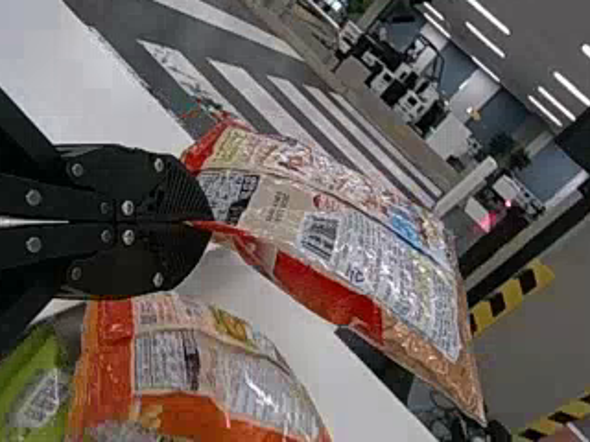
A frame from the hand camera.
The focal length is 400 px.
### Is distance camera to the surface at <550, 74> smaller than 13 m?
Yes

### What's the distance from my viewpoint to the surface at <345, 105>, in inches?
234.0 in or so.

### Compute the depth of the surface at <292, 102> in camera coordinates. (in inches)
Estimated at 164.1 in.

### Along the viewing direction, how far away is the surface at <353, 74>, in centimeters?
Looks like 662.6 cm.

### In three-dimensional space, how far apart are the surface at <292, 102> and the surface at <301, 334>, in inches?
Just about 153.4 in.

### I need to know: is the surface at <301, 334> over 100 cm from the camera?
No

